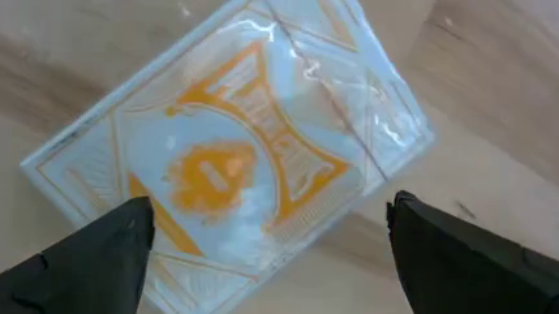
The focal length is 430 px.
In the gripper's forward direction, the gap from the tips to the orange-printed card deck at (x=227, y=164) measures 1.1 cm.
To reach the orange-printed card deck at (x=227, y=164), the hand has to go left.
